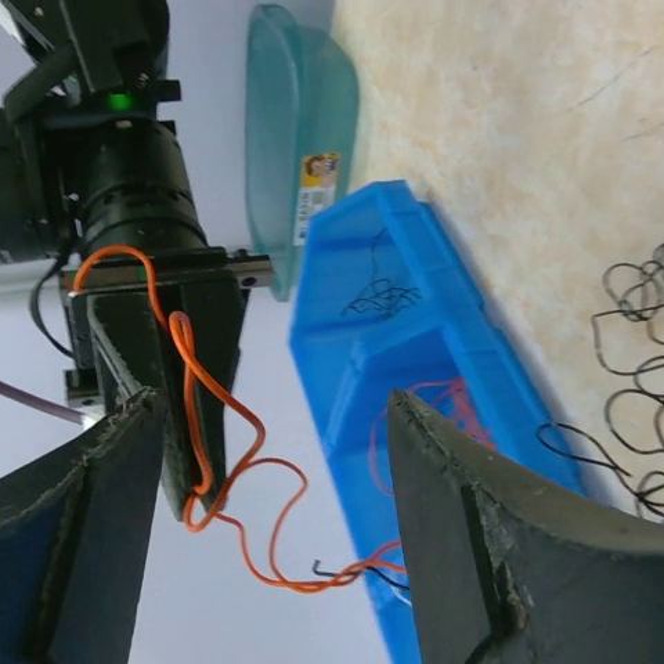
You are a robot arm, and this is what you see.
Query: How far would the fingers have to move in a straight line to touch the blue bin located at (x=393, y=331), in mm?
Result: Around 335 mm.
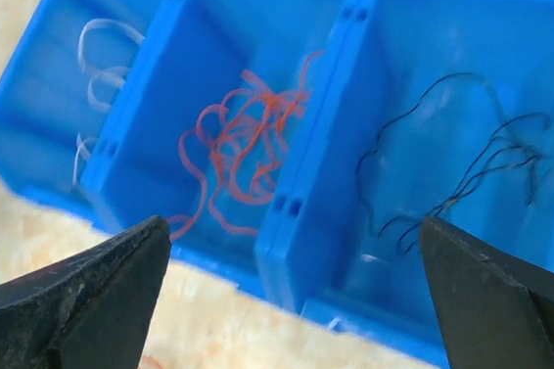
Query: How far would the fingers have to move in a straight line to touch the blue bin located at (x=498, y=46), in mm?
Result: Around 229 mm.
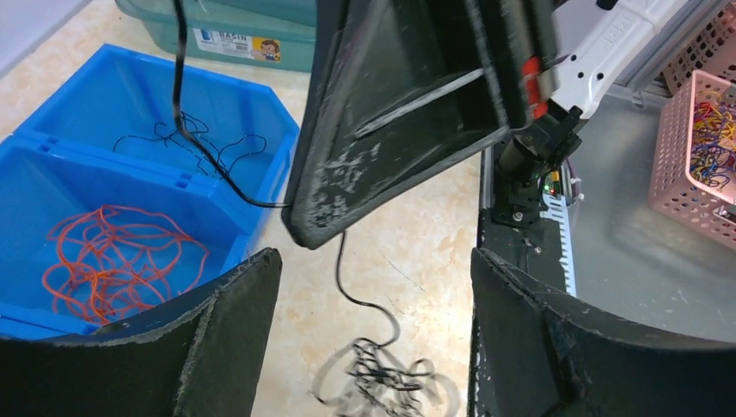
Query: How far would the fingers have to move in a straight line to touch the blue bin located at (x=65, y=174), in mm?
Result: Around 392 mm.
